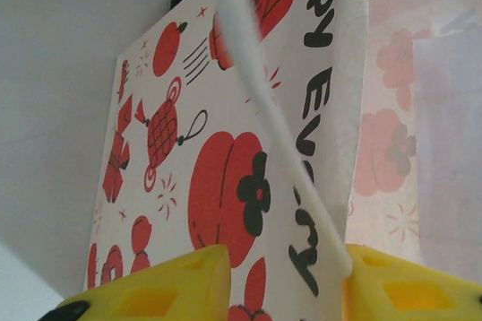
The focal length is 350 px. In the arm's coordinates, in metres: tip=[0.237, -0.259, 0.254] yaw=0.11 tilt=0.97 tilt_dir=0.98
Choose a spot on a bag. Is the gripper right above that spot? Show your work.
Bag: at (196, 177)
Going straight down, the gripper lands at: (67, 234)
Gap right in the picture ≈ 0.014 m
Gap up in the picture ≈ 0.030 m
Picture right, in the arm's axes = (cos(yaw), sin(yaw)) = (cos(0.11), sin(0.11)) = (0.994, 0.110)
Picture up, in the arm's axes = (-sin(yaw), cos(yaw)) = (-0.110, 0.994)
Move = gap right · picture right + gap up · picture up = 0.014 · (0.994, 0.110) + 0.030 · (-0.110, 0.994) = (0.011, 0.031) m
Goal = tip + move = (0.237, -0.259) + (0.011, 0.031) = (0.248, -0.228) m
Length of the move = √(0.011² + 0.031²) = 0.033 m
Lined up (within 0.02 m)? 0.033 ≥ 0.02, so no
